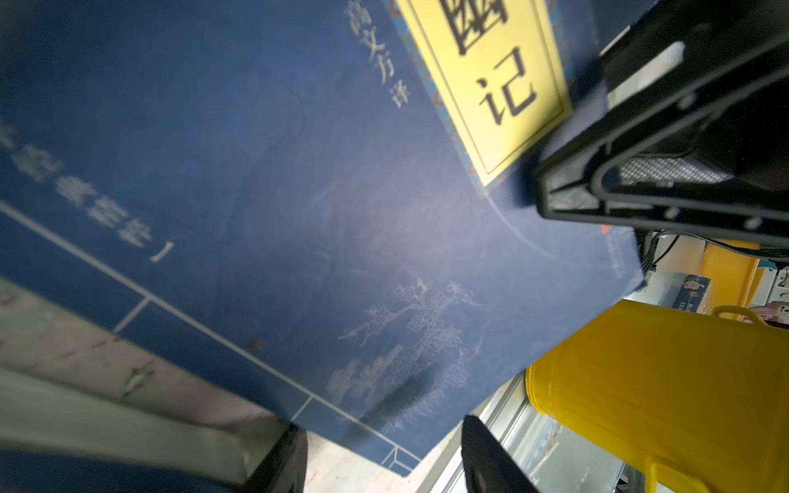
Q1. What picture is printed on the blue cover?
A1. a pale tree

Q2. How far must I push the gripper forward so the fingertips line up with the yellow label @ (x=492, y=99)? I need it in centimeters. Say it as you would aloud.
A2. Two centimetres

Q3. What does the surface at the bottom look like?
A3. It is a pale, whitish surface with faint darker marks.

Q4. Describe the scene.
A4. A dark blue book with Chinese writing fills much of the view, close to the camera. Black gripper parts show at the right and bottom edges. A bright yellow container stands on the right, with some cables and other items behind it.

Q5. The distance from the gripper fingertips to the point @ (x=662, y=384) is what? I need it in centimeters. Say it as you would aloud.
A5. Fourteen centimetres

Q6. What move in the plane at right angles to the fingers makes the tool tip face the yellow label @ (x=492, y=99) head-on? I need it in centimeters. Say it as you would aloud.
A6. Three centimetres right / nine centimetres up

